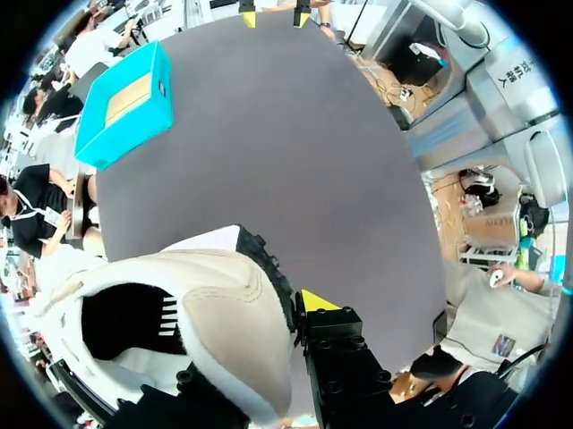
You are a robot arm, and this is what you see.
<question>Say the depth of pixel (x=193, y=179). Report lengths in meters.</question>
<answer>0.405</answer>
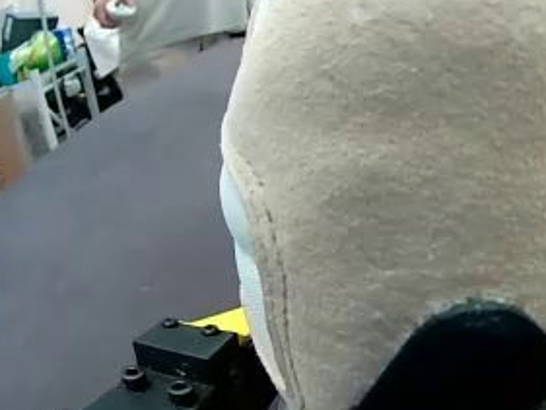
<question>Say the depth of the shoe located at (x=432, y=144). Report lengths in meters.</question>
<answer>0.050</answer>
